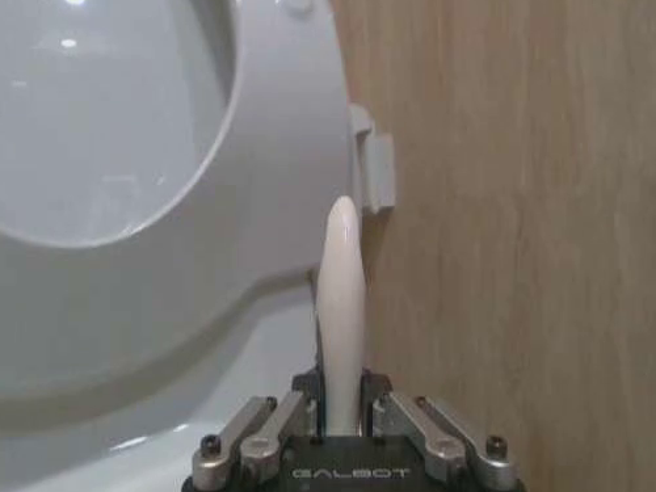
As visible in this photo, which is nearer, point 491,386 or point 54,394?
point 54,394

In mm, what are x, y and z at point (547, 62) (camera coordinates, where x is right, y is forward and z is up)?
(262, 510, 165)

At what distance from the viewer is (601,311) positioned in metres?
0.48

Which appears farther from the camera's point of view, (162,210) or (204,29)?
(204,29)

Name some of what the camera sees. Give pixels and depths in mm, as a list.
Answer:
- toilet brush (339,314): 182 mm

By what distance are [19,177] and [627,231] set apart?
1.806ft

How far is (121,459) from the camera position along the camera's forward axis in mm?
246

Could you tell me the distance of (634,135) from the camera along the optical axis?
1.462 feet

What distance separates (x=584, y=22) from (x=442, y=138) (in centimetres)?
20.1

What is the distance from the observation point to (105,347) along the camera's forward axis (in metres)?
0.22

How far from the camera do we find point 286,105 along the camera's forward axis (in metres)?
0.29

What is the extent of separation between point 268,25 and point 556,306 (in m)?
0.43

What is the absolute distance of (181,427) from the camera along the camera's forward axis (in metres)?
0.27

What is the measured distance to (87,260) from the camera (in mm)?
217

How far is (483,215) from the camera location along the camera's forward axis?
1.945 ft

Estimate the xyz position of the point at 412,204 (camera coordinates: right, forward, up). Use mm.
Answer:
(131, 674, 50)

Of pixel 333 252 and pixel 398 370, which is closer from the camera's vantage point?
pixel 333 252

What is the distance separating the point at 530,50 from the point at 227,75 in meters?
0.39
